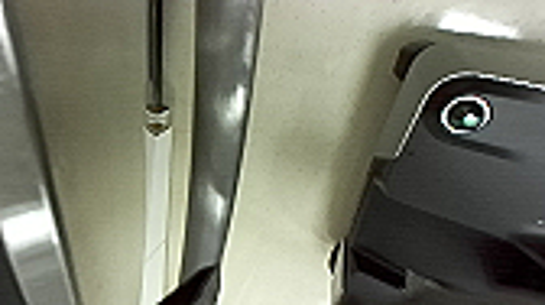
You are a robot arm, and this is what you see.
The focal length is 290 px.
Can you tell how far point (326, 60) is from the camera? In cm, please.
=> around 70.1 cm
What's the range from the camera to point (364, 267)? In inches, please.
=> around 23.9 in
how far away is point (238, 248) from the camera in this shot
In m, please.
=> around 1.092 m
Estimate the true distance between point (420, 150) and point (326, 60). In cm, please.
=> around 35.3 cm
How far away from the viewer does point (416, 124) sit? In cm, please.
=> around 42.7 cm
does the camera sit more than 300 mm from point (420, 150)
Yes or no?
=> yes
